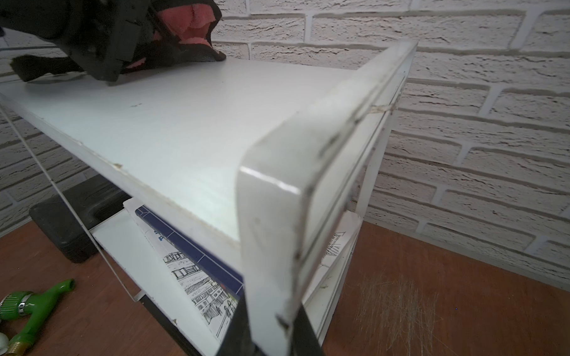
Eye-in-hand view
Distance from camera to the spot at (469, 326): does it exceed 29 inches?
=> no
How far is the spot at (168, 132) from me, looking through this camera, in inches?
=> 4.1 inches
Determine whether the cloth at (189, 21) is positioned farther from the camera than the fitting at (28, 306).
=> no
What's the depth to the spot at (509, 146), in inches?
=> 14.9 inches
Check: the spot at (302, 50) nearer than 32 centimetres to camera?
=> no
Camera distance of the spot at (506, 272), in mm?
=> 436 millimetres
